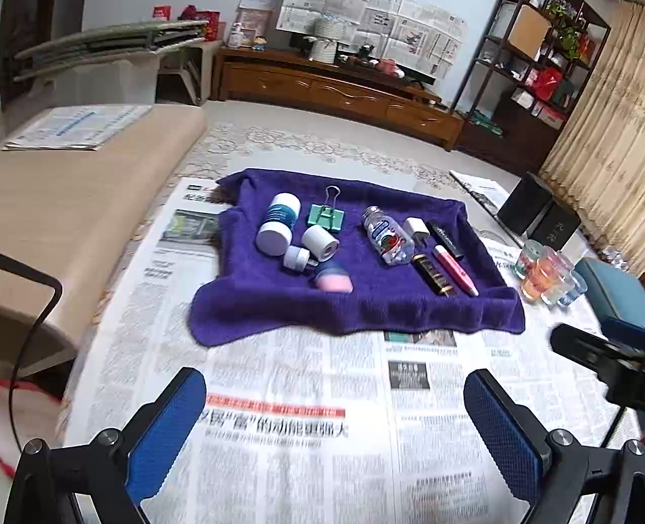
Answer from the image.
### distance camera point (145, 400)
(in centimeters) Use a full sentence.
Point (145, 400) sits 19.5cm from the camera.

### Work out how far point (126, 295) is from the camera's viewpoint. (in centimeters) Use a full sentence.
The camera sees point (126, 295) at a depth of 25.5cm.

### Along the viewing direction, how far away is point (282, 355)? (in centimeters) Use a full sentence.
From the viewpoint of this photo, point (282, 355) is 25.6cm away.

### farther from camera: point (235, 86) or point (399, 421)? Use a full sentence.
Between point (235, 86) and point (399, 421), the one lying at greater depth is point (235, 86).

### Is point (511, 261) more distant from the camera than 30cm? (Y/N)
Y

